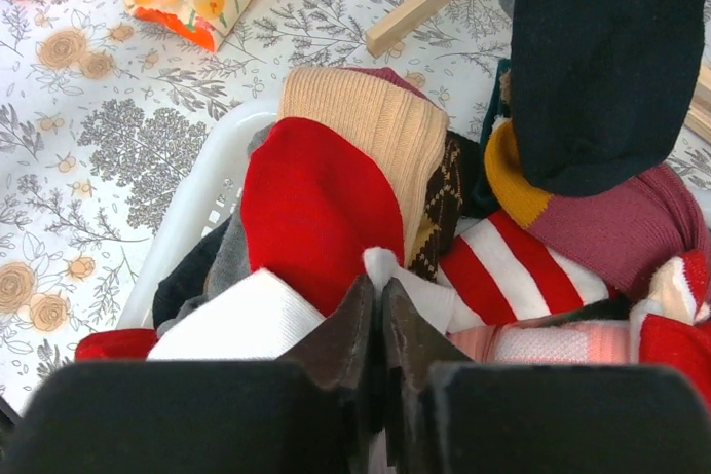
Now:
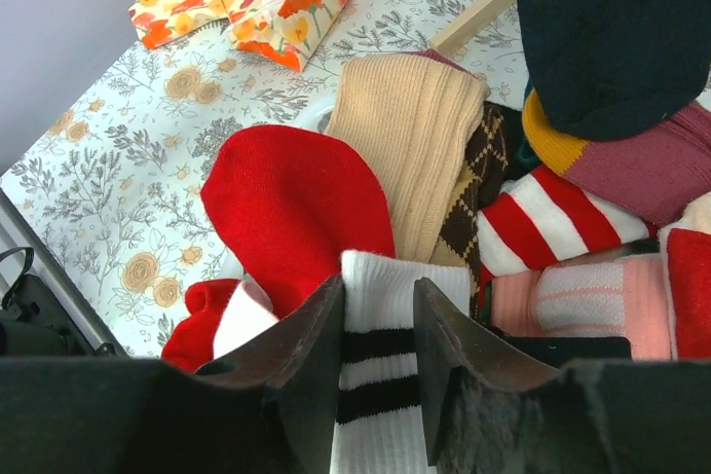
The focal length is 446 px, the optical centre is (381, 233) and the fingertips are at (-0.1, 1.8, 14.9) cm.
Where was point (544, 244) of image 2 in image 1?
[504, 302]
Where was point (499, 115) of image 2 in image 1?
[456, 148]
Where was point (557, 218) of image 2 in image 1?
[519, 277]
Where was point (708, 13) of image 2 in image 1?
[692, 76]
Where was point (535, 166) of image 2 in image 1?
[494, 210]
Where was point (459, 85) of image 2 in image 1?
[421, 117]
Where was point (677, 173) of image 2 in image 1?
[637, 231]
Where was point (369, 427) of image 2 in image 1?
out of view
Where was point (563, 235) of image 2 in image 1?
[525, 296]
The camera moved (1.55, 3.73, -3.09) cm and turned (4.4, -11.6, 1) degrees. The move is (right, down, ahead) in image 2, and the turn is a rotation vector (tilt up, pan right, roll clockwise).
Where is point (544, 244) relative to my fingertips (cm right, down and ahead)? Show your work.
Same point in image 1: (504, 302)
Lens distortion: small
With the camera's turn undone = (504, 302) rotated by (-4.4, 11.6, -1) degrees = (613, 342)
Parallax in y = 342 − 244 = 98 px
Pixels from centre = 342 − 233 = 109 px
Depth = (focal length × move down − pixels from centre × move ahead) / parallax = (446 × 3.73 − 109 × (-3.09)) / 98 = (1663.58 − (-336.81)) / 98 = 2000.39 / 98 = 20.4 cm
Right of the camera = (x − centre x) × depth / focal length = (544 − 381) × 20.4 / 446 = 7.5 cm
Down from the camera = (y − centre y) × depth / focal length = (244 − 233) × 20.4 / 446 = 0.5 cm
From the fingertips = (right, down, depth) − fingertips = (7.5, 0.5, 20.4) − (-0.1, 1.8, 14.9) = (7.6, -1.3, 5.5) cm
Between the fingers? no
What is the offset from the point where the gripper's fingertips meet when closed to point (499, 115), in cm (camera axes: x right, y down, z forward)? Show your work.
Same point in image 1: (456, 148)
Lens distortion: small
With the camera's turn undone = (456, 148) rotated by (-4.4, 11.6, -1) degrees = (551, 177)
Parallax in y = 177 − 115 = 62 px
Pixels from centre = 177 − 233 = -56 px
Depth = (focal length × move down − pixels from centre × move ahead) / parallax = (446 × 3.73 − (-56) × (-3.09)) / 62 = (1663.58 − 173.04) / 62 = 1490.54 / 62 = 24.0 cm
Right of the camera = (x − centre x) × depth / focal length = (499 − 381) × 24.0 / 446 = 6.3 cm
Down from the camera = (y − centre y) × depth / focal length = (115 − 233) × 24.0 / 446 = -6.3 cm
From the fingertips = (right, down, depth) − fingertips = (6.3, -6.3, 24.0) − (-0.1, 1.8, 14.9) = (6.4, -8.1, 9.1) cm
Between the fingers? no
